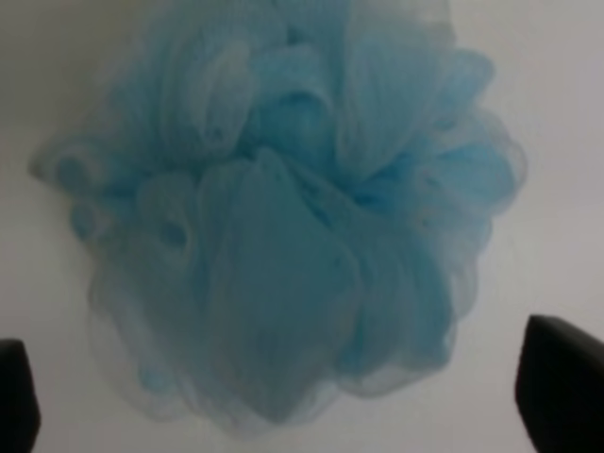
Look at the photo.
| the spot at pixel (507, 419) z distance from camera (cm) | 27.6 |
| the spot at pixel (577, 183) camera distance (cm) | 25.1 |
| the spot at pixel (108, 336) to the spot at pixel (468, 307) dist (cm) | 16.0 |
